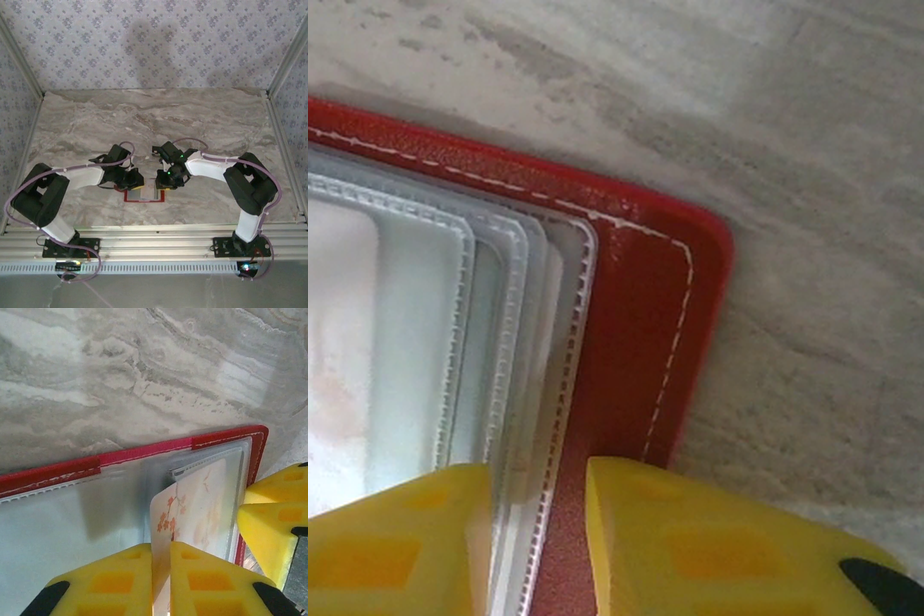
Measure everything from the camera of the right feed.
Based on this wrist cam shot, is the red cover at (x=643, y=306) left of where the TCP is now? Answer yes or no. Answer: no
